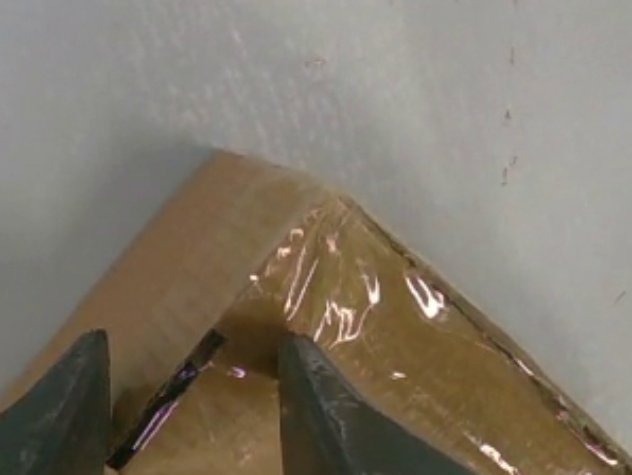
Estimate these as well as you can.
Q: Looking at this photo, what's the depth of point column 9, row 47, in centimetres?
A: Roughly 15.7 cm from the viewpoint.
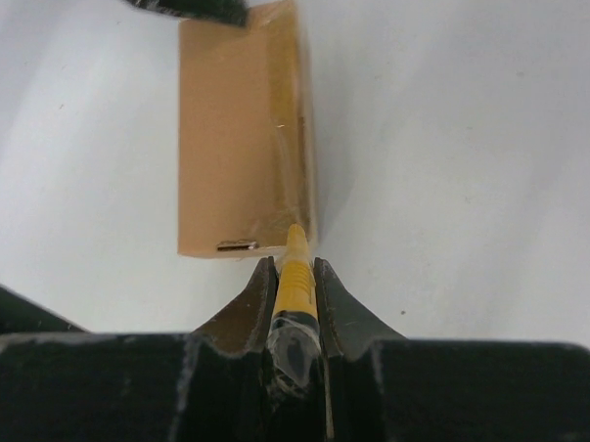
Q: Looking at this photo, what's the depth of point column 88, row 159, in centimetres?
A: Roughly 36.8 cm from the viewpoint.
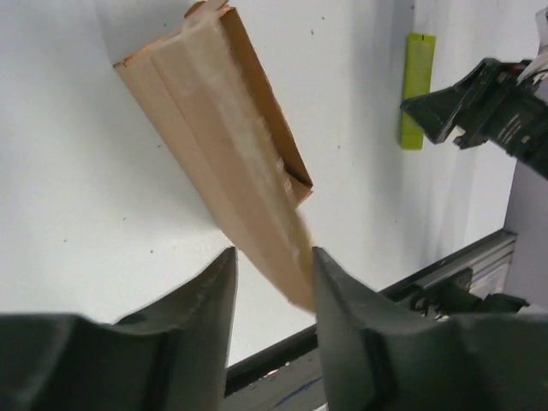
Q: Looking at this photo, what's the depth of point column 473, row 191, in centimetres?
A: Roughly 64.0 cm from the viewpoint.
